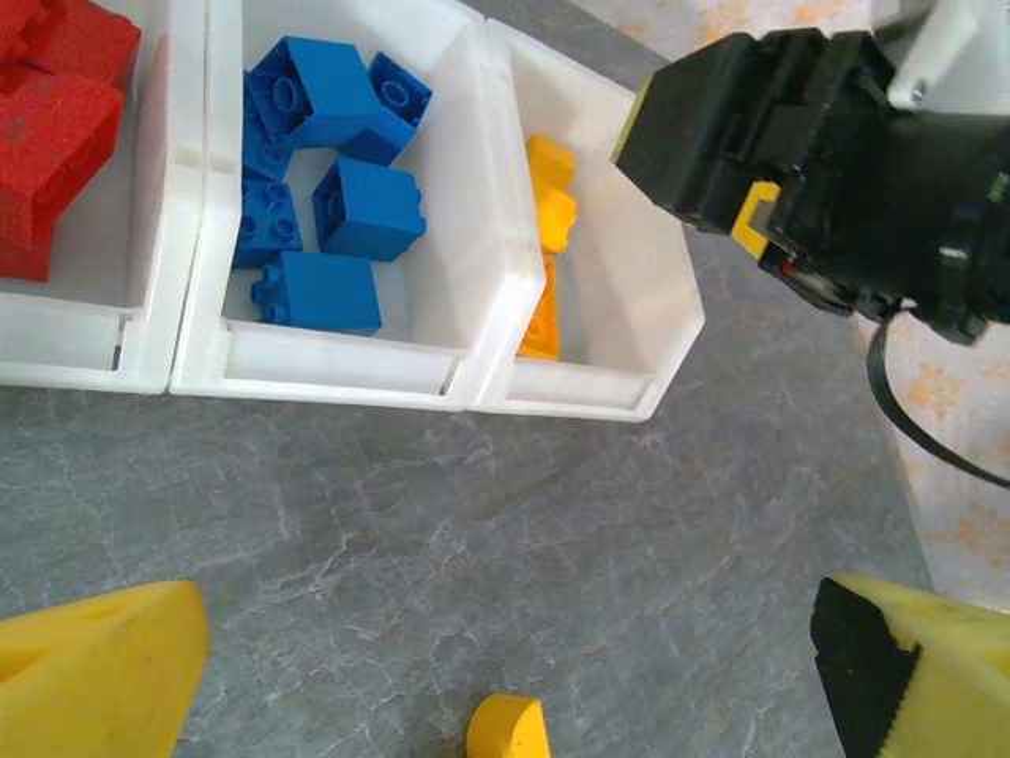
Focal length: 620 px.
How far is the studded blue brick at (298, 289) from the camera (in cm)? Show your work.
True span ≈ 4.8 cm
Opposite edges: (253, 285), (376, 297)
Apparent span = √((376 - 253)² + (297 - 285)²) = 124 px
Depth = focal length × true span / apparent span = 620 × 4.8 / 124 = 24.0 cm
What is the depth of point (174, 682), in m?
0.09
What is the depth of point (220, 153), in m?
0.19
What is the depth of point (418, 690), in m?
0.25
